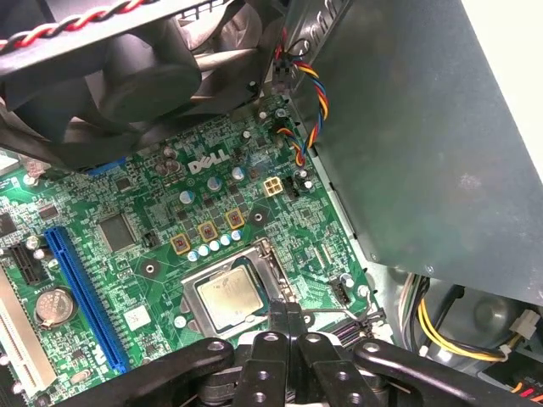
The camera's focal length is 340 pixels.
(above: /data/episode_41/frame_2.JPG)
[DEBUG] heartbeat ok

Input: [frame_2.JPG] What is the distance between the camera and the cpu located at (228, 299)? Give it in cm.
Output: 21.0
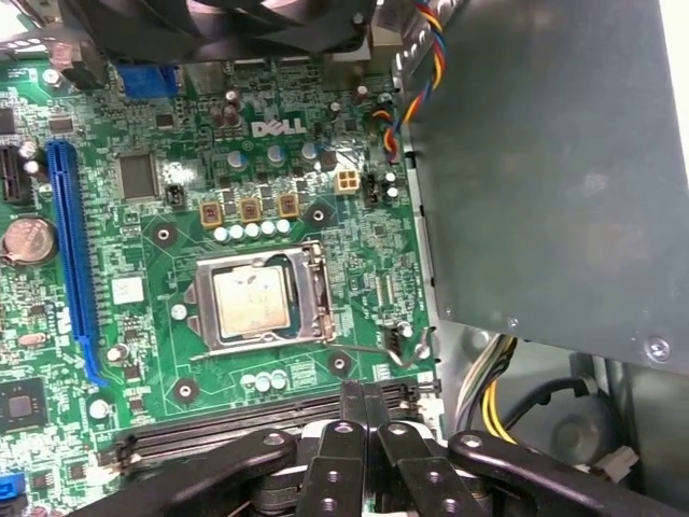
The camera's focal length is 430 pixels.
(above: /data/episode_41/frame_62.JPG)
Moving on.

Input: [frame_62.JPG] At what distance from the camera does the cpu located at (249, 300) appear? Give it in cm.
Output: 20.4
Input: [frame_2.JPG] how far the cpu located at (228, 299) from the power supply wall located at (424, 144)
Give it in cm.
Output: 14.3
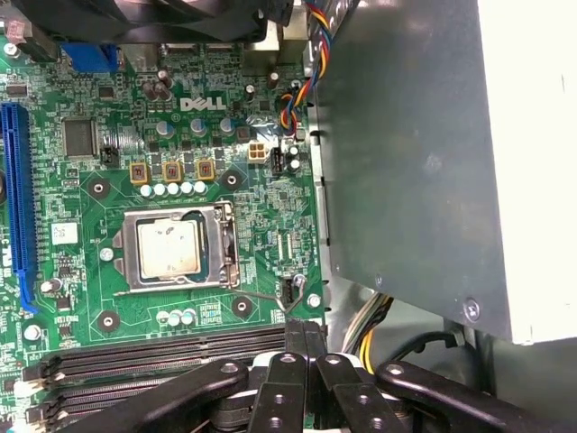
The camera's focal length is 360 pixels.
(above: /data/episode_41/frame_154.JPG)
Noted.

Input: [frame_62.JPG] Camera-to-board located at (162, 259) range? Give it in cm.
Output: 20.4
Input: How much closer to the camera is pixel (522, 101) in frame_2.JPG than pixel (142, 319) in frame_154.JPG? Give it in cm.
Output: 11.2
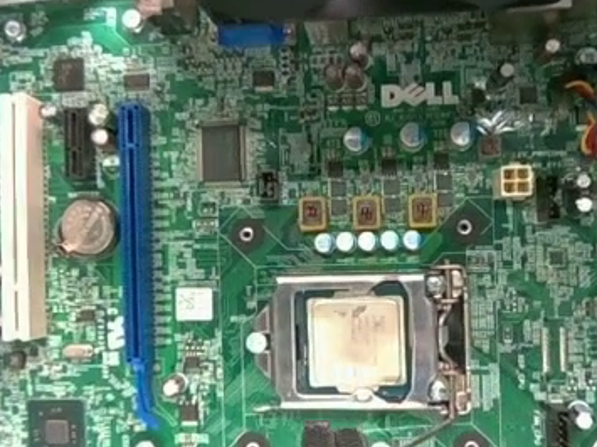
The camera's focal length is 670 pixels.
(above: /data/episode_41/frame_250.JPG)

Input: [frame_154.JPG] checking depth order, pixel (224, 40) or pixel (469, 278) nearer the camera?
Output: pixel (469, 278)
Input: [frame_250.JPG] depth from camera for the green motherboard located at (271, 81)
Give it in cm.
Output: 23.7
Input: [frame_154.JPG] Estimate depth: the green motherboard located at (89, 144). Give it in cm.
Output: 20.1
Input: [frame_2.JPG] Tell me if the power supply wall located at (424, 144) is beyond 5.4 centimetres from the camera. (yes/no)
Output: yes
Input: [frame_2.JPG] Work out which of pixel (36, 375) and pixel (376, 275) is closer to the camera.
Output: pixel (36, 375)
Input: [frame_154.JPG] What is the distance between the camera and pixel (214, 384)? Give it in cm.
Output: 9.7
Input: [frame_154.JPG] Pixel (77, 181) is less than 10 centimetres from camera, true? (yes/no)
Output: no
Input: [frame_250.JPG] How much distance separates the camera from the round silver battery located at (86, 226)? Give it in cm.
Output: 23.7
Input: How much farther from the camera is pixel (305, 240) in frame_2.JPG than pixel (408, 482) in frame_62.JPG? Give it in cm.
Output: 14.1
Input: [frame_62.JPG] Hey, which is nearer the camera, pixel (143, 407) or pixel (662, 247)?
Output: pixel (662, 247)
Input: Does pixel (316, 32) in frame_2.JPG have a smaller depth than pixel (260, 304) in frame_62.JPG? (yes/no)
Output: yes
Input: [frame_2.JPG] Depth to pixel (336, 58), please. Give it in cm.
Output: 16.1
